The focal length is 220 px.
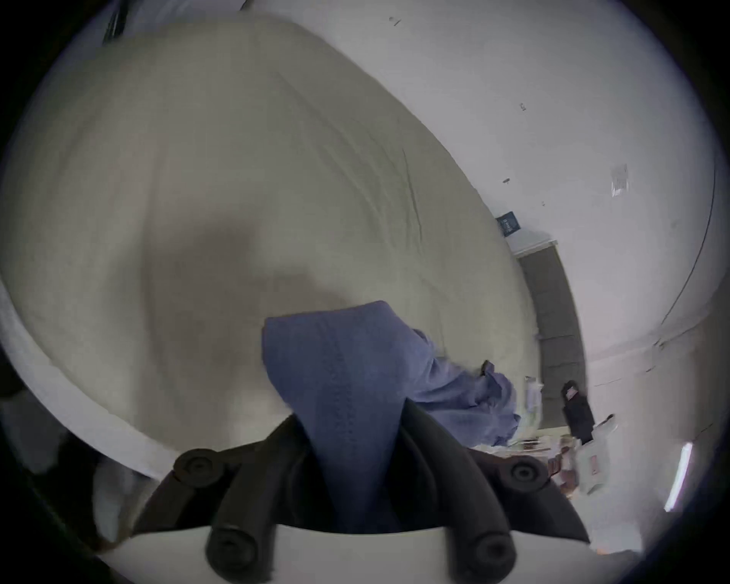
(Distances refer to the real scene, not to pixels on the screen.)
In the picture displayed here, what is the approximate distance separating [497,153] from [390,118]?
0.72 m

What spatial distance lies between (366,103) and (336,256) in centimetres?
47.6

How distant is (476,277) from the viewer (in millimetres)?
497

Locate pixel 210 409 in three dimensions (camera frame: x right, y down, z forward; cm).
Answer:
(-11.1, 8.4, 11.4)

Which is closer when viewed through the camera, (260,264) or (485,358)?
(260,264)

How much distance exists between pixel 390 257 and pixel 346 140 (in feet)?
0.69

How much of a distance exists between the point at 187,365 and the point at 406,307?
247mm

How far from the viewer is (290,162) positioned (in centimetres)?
21.3

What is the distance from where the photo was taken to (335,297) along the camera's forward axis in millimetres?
211

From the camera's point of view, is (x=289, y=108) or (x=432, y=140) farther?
(x=432, y=140)

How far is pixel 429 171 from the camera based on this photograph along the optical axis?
1.672ft

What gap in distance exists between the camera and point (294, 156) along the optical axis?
21.8 cm

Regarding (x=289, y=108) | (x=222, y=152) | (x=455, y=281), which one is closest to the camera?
(x=222, y=152)

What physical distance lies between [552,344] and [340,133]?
4.303 ft

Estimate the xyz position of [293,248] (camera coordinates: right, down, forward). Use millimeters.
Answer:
(-67, -41, 194)

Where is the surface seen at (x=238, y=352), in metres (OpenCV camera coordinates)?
(-0.095, 0.045, 0.141)

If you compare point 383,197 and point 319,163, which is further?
point 383,197

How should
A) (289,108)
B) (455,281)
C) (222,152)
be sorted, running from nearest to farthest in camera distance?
(222,152) < (289,108) < (455,281)

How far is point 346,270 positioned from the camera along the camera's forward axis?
22.9cm

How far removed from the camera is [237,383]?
13.3cm

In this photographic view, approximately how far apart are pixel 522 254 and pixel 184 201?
1698mm

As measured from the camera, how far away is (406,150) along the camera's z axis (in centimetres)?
45.2

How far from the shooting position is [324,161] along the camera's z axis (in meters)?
0.25
